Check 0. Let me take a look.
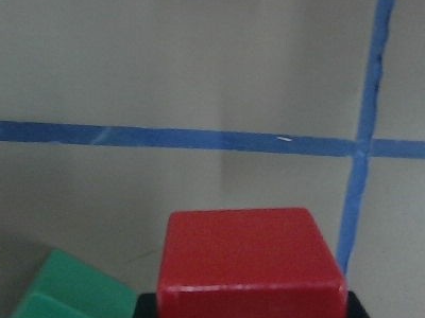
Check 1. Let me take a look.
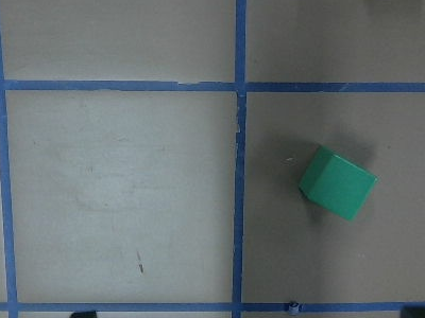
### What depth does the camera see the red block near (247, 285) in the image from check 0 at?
Somewhere near 127 mm.

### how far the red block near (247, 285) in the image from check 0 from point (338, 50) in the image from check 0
Best guess: 165 mm.

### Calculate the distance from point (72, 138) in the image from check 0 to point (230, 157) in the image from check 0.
Roughly 81 mm.

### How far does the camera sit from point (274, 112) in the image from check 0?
It's 256 mm away.

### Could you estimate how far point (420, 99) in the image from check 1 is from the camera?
About 498 mm from the camera.

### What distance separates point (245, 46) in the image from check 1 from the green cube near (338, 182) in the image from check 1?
That's roughly 159 mm.

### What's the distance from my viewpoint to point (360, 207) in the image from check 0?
It's about 274 mm away.

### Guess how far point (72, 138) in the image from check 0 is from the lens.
The depth is 242 mm.

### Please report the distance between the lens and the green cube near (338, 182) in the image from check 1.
Estimated at 457 mm.

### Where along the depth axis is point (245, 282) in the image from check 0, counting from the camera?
Point (245, 282) in the image from check 0 sits about 128 mm away.

